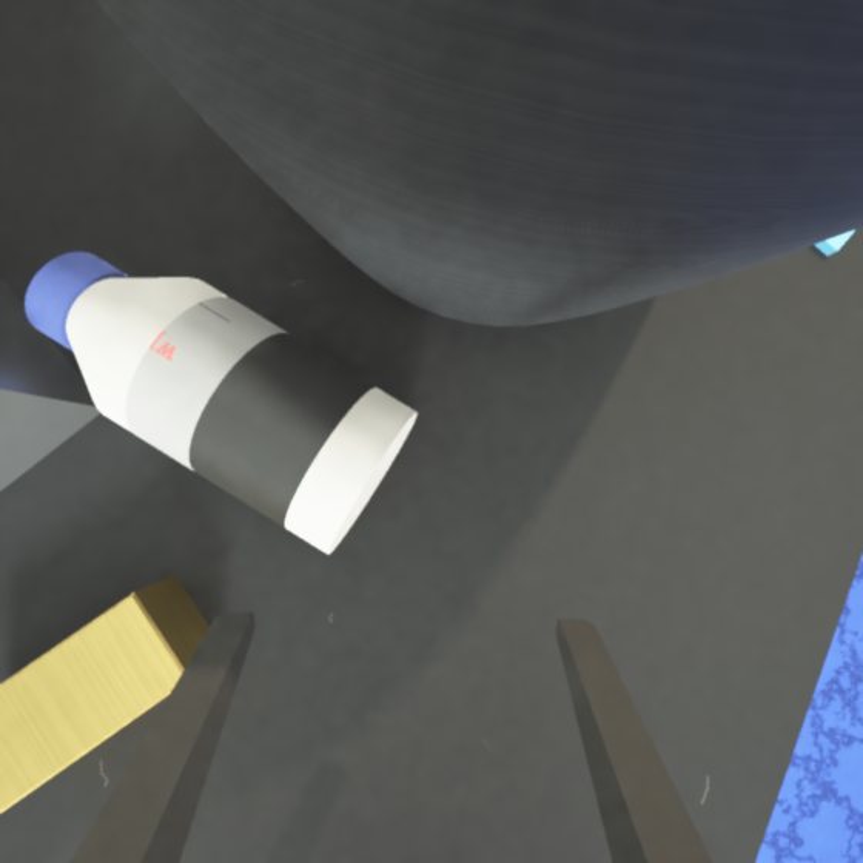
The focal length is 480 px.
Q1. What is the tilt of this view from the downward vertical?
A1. 4°

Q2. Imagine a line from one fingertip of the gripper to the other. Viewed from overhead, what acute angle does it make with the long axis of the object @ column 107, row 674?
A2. 37°

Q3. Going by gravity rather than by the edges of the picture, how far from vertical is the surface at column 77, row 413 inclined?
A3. 0°

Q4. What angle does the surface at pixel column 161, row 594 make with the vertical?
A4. 0°

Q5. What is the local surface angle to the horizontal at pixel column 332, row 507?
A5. 23°

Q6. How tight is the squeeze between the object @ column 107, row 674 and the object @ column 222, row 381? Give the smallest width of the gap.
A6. 4.2 cm

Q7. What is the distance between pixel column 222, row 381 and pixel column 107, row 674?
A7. 10.0 cm

